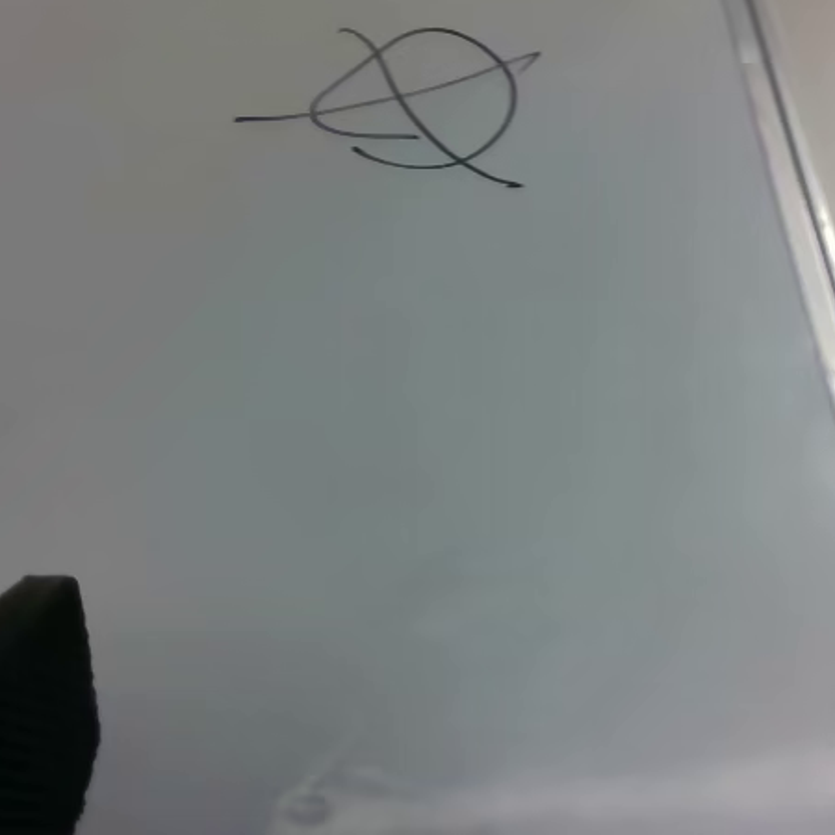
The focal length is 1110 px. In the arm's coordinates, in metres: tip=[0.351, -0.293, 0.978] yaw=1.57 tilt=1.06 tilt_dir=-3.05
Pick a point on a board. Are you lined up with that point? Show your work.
Board: at (500, 501)
Spot straight below the gripper: below the picture
Error right in the picture ≈ -0.020 m
Error up in the picture ≈ 0.170 m
Picture right, in the arm's axes = (cos(yaw), sin(yaw)) = (cos(1.57), sin(1.57)) = (0.001, 1.000)
Picture up, in the arm's axes = (-sin(yaw), cos(yaw)) = (-1.000, 0.001)
Move = error right × picture right + error up × picture up = -0.020 × (0.001, 1.000) + 0.170 × (-1.000, 0.001) = (-0.170, -0.020) m
Goal = tip + move = (0.351, -0.293) + (-0.170, -0.020) = (0.181, -0.313) m
Distance to move = √((-0.170)² + (-0.020)²) = 0.171 m
Lined up (within 0.02 m)? 0.171 ≥ 0.02, so no
